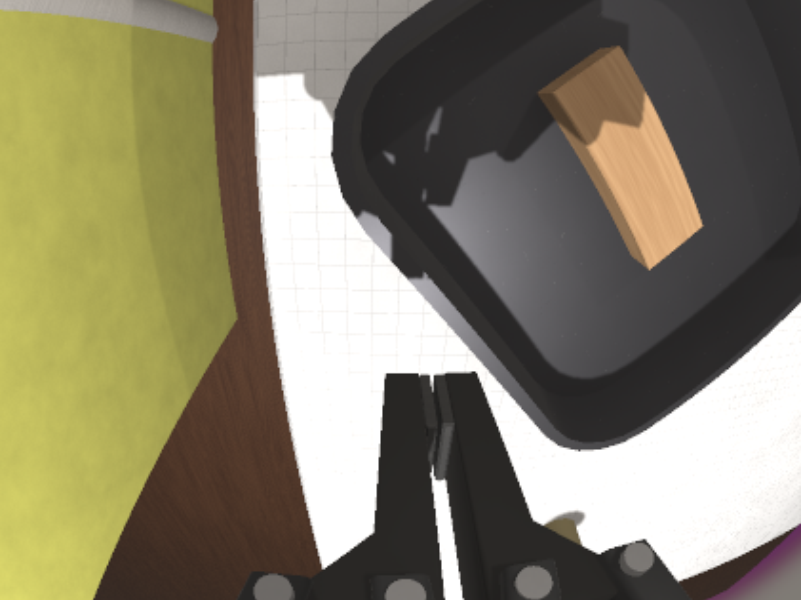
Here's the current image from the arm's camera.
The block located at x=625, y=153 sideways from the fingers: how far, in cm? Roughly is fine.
right 7 cm
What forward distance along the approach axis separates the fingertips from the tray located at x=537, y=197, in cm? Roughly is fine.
7 cm
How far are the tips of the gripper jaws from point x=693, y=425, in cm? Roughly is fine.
22 cm
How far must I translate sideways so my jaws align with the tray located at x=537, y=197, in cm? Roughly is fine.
right 5 cm
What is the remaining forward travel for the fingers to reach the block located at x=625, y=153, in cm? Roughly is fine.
5 cm
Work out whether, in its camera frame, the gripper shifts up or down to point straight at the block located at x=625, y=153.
up
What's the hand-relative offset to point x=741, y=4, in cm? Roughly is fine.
right 14 cm, up 12 cm and forward 7 cm
